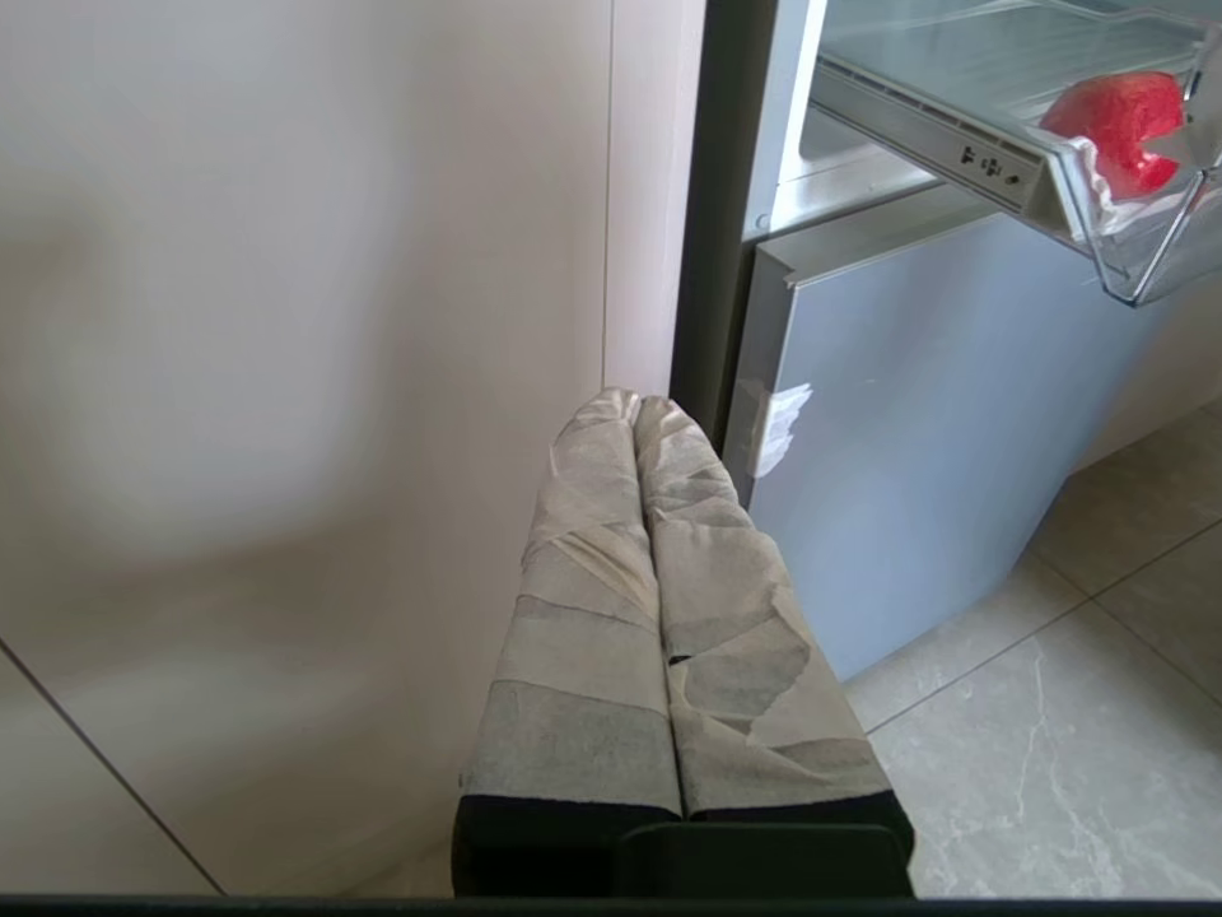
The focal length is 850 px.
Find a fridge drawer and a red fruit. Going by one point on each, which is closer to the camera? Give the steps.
Fridge drawer: pixel (969, 84), depth: about 56.9 cm
Red fruit: pixel (1115, 110), depth: about 46.9 cm
Comparison: 46.9 < 56.9
Answer: red fruit
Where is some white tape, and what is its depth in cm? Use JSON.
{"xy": [782, 405], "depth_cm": 65.5}
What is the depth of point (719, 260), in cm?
63.7
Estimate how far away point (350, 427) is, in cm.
58.0
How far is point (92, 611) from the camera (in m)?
0.58
